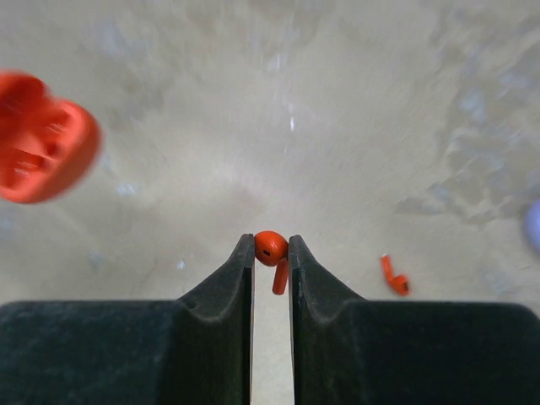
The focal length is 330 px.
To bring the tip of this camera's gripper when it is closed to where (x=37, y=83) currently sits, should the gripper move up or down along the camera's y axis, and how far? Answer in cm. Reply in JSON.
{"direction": "up", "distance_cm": 6.4}

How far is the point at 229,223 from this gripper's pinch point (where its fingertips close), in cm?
13.3

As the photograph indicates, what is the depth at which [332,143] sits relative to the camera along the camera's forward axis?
0.27m

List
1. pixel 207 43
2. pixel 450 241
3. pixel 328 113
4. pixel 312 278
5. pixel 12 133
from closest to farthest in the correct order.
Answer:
1. pixel 312 278
2. pixel 12 133
3. pixel 450 241
4. pixel 328 113
5. pixel 207 43

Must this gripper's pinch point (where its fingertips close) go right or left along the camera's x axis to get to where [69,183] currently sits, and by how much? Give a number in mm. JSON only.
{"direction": "left", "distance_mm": 92}

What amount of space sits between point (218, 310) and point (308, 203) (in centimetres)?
20.3

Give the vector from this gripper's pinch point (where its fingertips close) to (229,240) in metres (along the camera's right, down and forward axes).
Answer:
(-0.037, 0.012, 0.126)

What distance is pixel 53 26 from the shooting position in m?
0.33

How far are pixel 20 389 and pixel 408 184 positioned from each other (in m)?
0.26

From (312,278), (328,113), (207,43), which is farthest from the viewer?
(207,43)

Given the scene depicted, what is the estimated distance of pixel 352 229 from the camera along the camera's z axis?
0.848 feet

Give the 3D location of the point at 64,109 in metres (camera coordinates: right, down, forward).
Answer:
(-0.088, -0.041, 0.136)

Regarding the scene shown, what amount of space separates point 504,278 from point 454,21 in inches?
7.93

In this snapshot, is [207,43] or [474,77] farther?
[207,43]

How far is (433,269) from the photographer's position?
245 mm

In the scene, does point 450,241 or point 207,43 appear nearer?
point 450,241

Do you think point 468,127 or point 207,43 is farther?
point 207,43

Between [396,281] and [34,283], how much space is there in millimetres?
323

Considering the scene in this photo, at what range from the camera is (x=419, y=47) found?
262mm

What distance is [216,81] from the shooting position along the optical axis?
0.29 metres

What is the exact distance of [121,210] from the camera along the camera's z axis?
29.8 centimetres

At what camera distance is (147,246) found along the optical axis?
0.29 m

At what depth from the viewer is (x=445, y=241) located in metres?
0.24

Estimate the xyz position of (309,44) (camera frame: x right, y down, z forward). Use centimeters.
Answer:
(2.8, -13.8, 28.0)

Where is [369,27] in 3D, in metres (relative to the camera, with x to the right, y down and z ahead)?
(0.077, -0.148, 0.271)

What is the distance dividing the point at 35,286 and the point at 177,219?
0.511 feet

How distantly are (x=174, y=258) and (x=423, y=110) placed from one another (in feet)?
0.78
